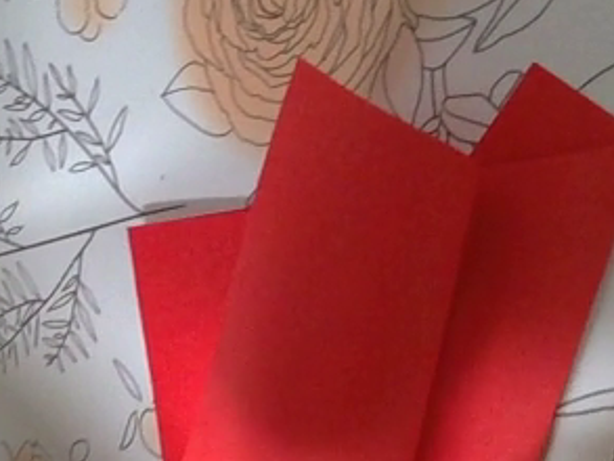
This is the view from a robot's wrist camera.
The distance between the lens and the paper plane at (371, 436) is 0.10m.
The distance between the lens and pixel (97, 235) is 0.15m.
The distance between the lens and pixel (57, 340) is 0.16m.
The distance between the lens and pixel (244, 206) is 0.13m.
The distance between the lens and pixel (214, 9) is 0.13m.
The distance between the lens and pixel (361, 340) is 0.10m.
